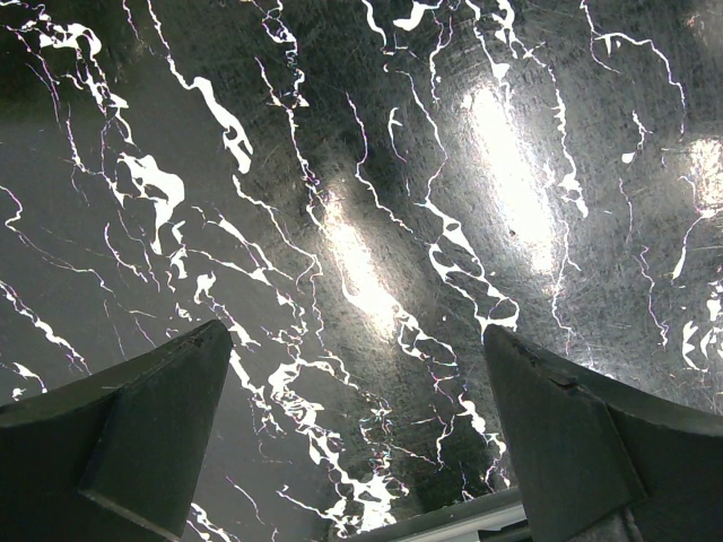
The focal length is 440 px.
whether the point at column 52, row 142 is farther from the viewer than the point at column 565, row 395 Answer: yes
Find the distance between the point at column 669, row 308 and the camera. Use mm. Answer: 260 millimetres
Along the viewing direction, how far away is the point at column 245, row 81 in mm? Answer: 225 millimetres
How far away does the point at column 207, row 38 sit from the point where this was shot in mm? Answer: 218 millimetres
